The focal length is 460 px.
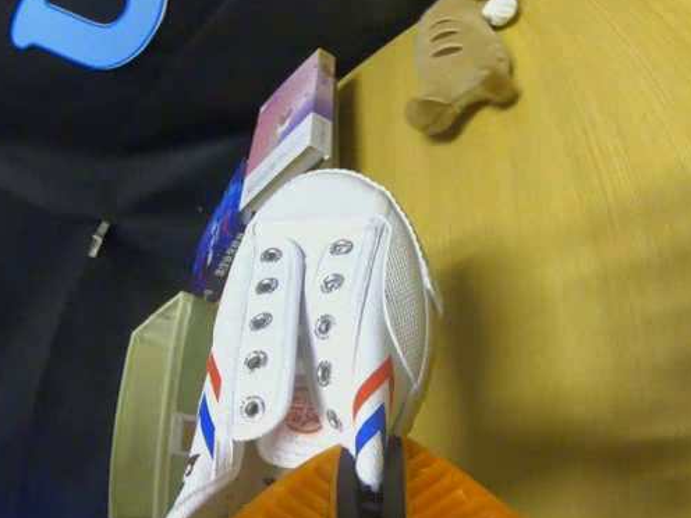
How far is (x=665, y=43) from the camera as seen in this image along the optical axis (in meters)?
0.264

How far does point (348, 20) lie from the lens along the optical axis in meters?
0.678

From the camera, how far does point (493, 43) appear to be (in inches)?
15.16

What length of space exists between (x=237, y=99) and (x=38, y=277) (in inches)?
29.31

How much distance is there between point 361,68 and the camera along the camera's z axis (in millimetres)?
709

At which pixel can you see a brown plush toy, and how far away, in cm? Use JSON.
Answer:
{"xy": [457, 59], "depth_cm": 38.6}

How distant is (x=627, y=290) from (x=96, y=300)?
1.183 m

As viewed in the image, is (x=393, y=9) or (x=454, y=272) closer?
(x=454, y=272)

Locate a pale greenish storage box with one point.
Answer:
(156,414)

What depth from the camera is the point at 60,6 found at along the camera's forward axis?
0.623 metres

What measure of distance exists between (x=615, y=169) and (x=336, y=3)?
593 mm

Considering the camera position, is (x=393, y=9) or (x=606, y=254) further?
(x=393, y=9)

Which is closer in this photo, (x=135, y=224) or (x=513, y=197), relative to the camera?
(x=513, y=197)

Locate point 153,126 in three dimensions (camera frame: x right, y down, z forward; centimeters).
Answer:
(-44.5, -35.0, 95.1)

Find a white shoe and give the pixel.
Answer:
[323, 330]

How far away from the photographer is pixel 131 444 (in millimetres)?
458

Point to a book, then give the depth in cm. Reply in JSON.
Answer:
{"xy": [293, 128], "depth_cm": 54.1}

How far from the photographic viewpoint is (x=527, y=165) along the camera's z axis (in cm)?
35.1

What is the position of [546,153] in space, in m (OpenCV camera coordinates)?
(0.163, -0.099, 0.338)

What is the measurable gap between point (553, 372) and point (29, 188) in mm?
1324

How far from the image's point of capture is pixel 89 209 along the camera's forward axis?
3.714 ft
